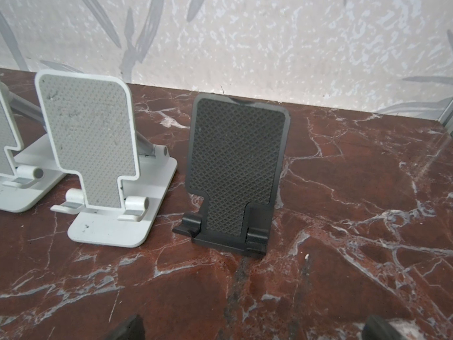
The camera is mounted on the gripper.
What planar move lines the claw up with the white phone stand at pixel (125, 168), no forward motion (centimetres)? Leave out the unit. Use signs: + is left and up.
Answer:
+10.1, +3.0
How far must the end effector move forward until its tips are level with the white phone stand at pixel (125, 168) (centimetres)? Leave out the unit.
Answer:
10.1
